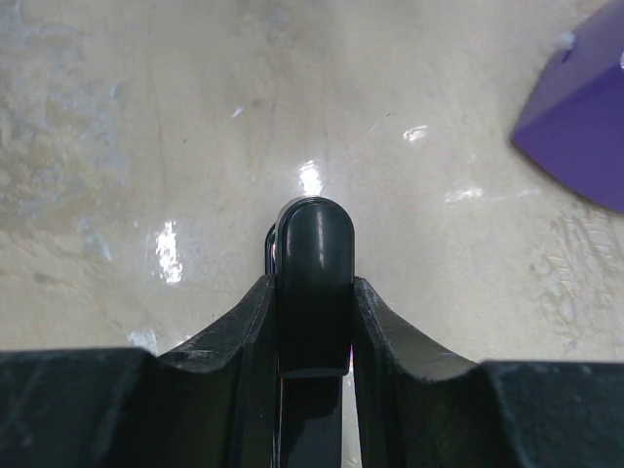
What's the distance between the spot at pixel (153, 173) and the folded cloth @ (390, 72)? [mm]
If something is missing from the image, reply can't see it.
can't see it

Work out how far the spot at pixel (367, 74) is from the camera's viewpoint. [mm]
The camera is 231 mm from the spot at pixel (367, 74).

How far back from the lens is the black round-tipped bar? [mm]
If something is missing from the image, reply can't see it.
Roughly 130 mm.

